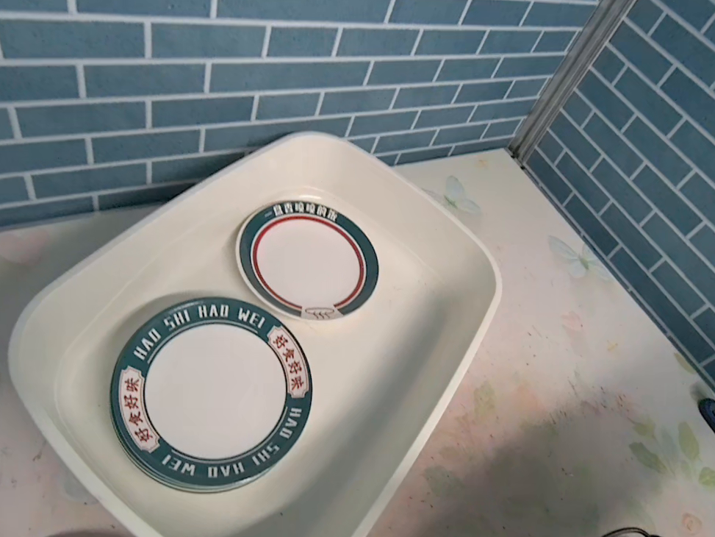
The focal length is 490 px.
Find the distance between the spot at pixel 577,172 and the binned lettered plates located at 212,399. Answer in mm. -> around 761mm
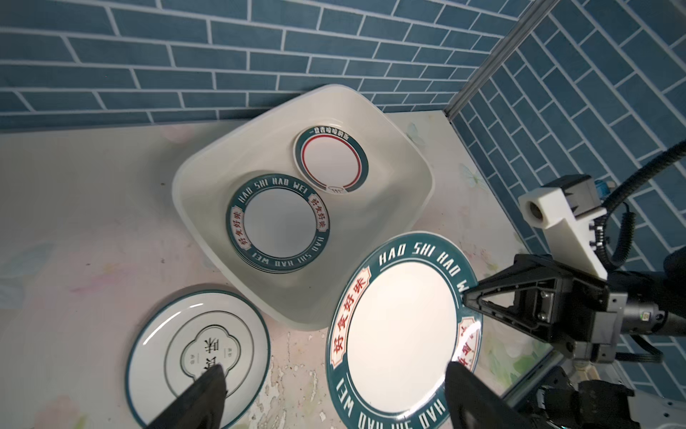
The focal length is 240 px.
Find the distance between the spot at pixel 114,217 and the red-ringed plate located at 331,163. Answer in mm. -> around 406mm
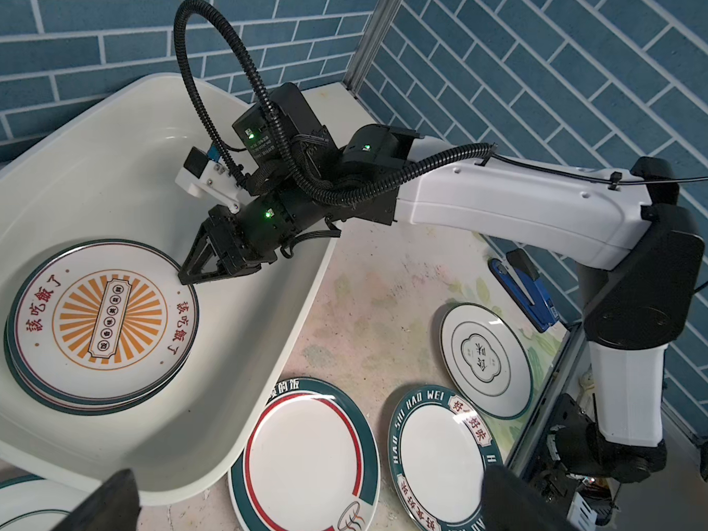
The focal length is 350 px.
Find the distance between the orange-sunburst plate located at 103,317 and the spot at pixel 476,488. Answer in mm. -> around 508mm
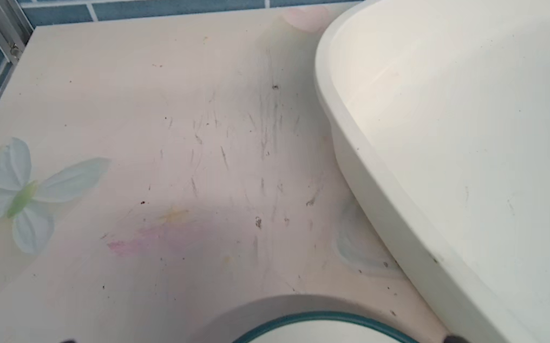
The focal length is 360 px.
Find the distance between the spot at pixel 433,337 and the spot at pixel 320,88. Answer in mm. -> around 153mm
